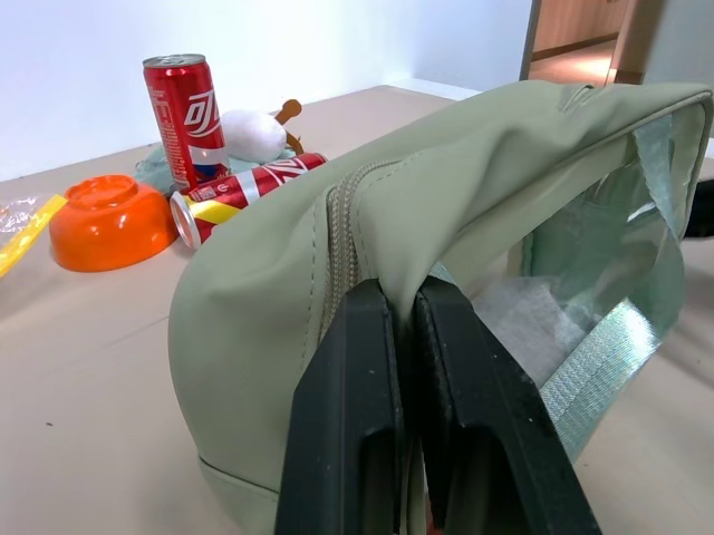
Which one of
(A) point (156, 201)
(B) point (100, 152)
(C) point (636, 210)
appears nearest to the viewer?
(C) point (636, 210)

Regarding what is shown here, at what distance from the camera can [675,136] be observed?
0.168 metres

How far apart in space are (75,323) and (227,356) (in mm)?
240

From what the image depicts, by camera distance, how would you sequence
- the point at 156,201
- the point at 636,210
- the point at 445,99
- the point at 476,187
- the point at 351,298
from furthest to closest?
the point at 445,99 > the point at 156,201 > the point at 636,210 > the point at 476,187 > the point at 351,298

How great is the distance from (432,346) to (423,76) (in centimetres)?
92.8

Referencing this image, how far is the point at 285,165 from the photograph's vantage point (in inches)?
15.00

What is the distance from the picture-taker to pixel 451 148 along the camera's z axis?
0.116m

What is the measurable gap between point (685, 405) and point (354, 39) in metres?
0.738

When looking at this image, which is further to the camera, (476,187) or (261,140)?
(261,140)

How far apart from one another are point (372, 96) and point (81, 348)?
2.153 feet

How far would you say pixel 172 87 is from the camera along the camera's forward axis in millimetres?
353

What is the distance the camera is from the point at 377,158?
0.423ft

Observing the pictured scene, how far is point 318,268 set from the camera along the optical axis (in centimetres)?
10.5

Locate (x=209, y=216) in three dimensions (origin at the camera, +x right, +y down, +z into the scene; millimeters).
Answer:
(-116, -39, 340)

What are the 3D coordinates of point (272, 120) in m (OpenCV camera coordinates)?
(-0.090, -0.154, 0.460)

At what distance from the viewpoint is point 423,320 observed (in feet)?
0.247

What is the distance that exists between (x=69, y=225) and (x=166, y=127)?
111 mm

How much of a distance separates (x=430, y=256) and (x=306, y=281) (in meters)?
0.031

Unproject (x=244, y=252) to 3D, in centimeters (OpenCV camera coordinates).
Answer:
(-3.1, -0.4, 12.1)

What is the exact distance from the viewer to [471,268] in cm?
12.3

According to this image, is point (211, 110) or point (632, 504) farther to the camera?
point (211, 110)

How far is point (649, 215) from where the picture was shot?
18.7 centimetres

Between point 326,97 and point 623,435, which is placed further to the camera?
point 326,97
